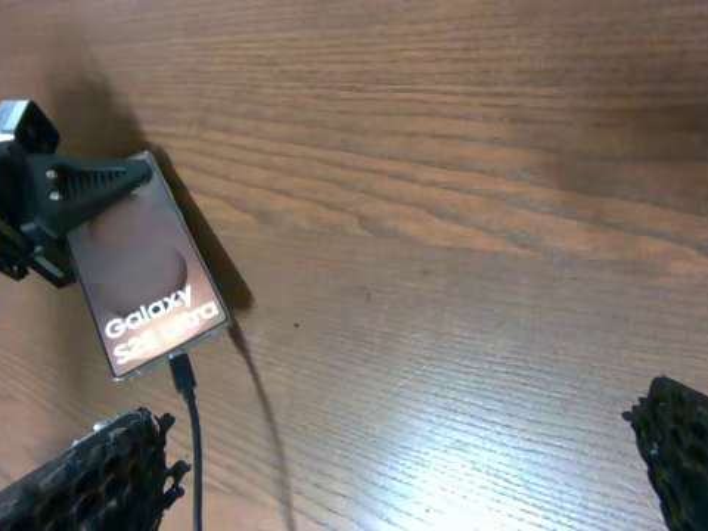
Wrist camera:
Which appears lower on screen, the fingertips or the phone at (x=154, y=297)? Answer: The fingertips are lower in the frame.
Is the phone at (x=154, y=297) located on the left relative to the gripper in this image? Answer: yes
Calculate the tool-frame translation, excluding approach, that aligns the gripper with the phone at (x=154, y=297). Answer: You'd move 151 millimeters to the left and 78 millimeters down.
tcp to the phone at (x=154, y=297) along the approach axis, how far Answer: Looks like 202 millimeters.
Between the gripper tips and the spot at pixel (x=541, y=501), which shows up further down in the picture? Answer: The spot at pixel (x=541, y=501) is further down in the picture.
